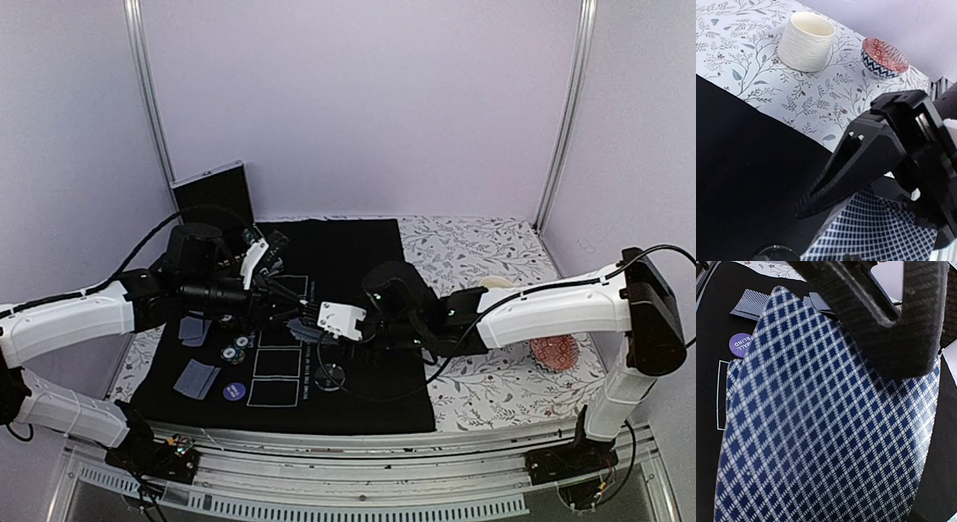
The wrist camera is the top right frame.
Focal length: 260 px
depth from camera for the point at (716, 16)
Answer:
approximately 0.515 meters
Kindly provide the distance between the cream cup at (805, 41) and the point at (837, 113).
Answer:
approximately 0.140 meters
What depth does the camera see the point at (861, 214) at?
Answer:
approximately 0.138 meters
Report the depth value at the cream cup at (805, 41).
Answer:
approximately 0.438 meters
